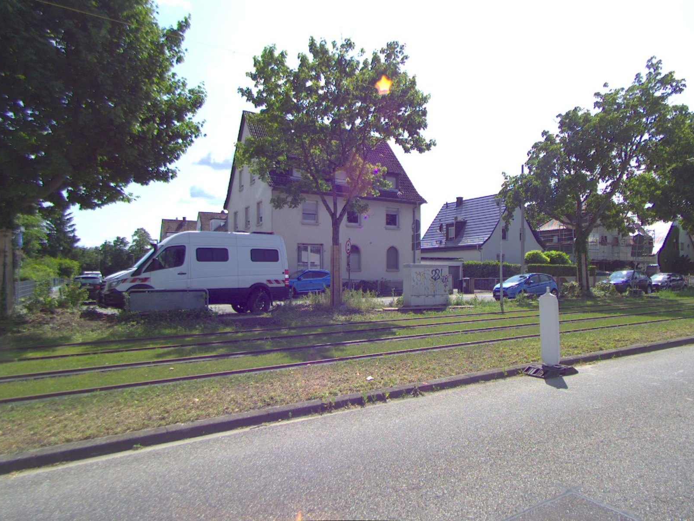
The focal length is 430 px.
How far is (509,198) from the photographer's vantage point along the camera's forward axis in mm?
22968

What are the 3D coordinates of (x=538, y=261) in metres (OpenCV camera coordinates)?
(15.81, 0.09, 34.99)

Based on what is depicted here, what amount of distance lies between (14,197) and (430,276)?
13631 mm

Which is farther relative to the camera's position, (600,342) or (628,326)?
(628,326)

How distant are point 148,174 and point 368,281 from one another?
643 inches

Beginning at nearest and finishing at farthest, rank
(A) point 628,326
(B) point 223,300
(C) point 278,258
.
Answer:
(A) point 628,326
(B) point 223,300
(C) point 278,258

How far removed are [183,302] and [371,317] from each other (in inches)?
236

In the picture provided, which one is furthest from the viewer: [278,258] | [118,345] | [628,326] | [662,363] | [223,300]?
[278,258]

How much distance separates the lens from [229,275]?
1417 cm

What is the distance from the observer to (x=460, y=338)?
981cm

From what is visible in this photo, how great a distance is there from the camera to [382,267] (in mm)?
31117

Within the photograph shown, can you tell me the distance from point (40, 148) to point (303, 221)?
18.3 meters

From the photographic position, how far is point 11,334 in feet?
33.6

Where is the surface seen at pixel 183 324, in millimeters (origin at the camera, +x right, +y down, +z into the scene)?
(-4609, 1744, 12079)

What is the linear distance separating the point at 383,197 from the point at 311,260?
6.97 meters

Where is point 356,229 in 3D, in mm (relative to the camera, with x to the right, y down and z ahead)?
(671, -2072, 30065)

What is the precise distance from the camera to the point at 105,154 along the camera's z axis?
429 inches

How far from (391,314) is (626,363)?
841cm

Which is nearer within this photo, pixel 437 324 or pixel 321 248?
pixel 437 324

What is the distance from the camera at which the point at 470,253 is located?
134 ft

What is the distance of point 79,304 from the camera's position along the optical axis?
1277 cm

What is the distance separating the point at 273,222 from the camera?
1061 inches

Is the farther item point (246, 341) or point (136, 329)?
point (136, 329)
